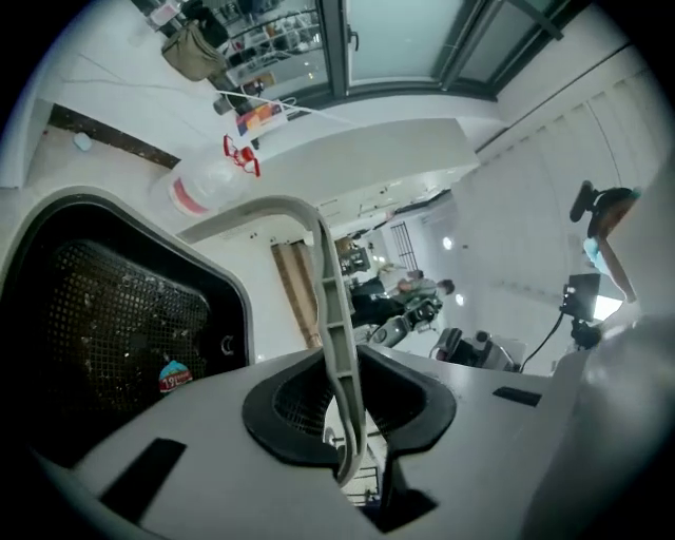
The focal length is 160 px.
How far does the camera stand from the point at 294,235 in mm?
1529

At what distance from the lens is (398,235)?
529.3 centimetres

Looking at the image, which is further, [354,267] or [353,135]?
[354,267]

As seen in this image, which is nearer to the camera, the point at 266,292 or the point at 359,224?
the point at 266,292

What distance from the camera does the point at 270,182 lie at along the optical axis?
89.1 centimetres

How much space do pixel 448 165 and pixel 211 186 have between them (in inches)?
52.05

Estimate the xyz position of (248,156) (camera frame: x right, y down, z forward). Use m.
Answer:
(-0.357, -0.451, 0.496)

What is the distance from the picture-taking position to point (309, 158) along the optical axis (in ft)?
2.842

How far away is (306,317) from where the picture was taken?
5.482ft

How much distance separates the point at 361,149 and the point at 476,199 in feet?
7.513

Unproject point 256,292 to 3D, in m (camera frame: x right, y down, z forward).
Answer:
(-0.641, 0.166, 1.150)

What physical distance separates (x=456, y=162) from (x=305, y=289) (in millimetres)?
1861

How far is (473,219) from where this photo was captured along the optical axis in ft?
6.926

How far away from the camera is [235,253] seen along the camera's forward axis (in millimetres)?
1021

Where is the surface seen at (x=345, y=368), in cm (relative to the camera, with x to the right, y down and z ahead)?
(0.3, 5.7, 8.4)

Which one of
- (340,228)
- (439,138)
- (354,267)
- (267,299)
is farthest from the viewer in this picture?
(354,267)

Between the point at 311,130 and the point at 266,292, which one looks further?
the point at 266,292

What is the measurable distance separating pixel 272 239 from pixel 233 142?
3.158ft

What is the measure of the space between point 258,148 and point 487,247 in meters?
3.132

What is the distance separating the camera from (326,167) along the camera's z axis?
0.867 m

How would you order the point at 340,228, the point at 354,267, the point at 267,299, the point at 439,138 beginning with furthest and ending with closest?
the point at 354,267 > the point at 340,228 > the point at 267,299 > the point at 439,138

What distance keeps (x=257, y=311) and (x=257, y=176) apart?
91.0cm

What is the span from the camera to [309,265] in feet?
6.579
